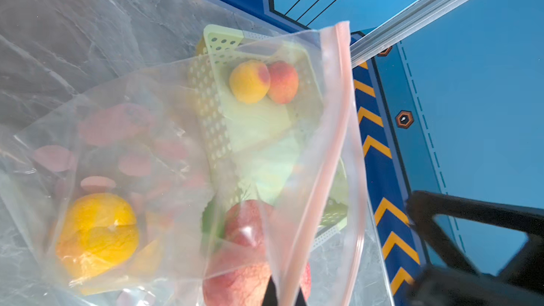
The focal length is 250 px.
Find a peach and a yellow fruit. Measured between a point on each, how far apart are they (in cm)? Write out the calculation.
Peach: pixel (279, 86), depth ≈ 39.0 cm
Yellow fruit: pixel (98, 241), depth ≈ 23.2 cm
Difference across the image ≈ 23.5 cm
Depth difference = 39.0 - 23.2 = 15.8 cm
Total distance = √(difference across the image² + depth difference²) = √(23.5² + 15.8²) = 28.3 cm
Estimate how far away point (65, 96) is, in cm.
26.7
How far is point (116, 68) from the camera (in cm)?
30.8
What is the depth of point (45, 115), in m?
0.251
